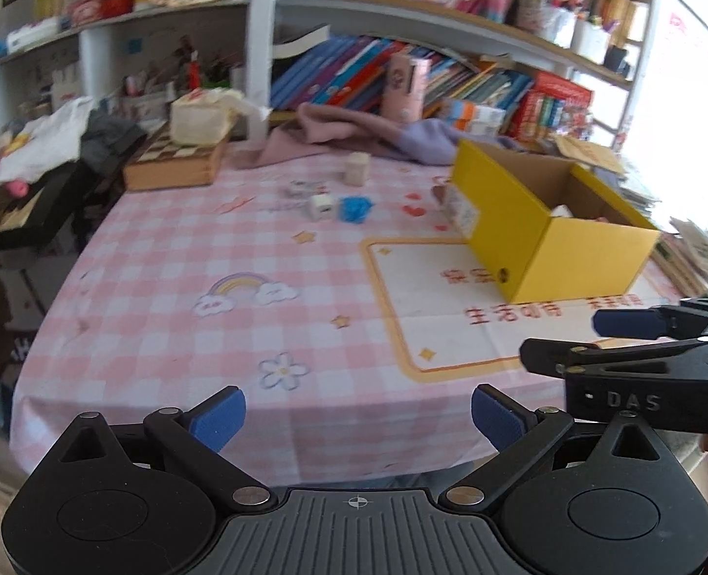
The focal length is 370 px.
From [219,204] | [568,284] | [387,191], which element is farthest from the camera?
[387,191]

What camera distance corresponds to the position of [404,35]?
2.502 feet

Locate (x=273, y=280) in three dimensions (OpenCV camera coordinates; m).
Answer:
(-0.083, -0.008, 0.369)

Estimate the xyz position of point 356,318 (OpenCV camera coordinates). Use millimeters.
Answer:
(3, 29, 342)

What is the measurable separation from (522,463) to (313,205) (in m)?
0.430

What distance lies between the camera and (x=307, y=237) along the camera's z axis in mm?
435

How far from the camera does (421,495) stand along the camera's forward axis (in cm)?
5.9

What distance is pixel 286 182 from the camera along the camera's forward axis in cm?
54.6

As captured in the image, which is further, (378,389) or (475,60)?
(475,60)

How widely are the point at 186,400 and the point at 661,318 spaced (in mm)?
328

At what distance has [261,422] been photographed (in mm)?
265

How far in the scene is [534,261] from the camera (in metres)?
0.345

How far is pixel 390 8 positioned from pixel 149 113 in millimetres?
603

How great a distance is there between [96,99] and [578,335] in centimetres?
102.6

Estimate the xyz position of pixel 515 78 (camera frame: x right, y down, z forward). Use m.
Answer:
(0.403, -0.531, 0.748)

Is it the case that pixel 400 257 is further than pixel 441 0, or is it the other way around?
pixel 441 0

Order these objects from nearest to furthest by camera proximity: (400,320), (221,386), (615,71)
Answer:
(221,386) < (400,320) < (615,71)

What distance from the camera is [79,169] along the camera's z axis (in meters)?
0.492

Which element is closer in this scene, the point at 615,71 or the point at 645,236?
the point at 645,236

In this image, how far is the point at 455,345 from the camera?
0.330 m

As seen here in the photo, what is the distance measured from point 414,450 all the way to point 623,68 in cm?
104.1

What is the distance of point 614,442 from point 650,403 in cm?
4.5

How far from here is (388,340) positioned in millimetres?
326
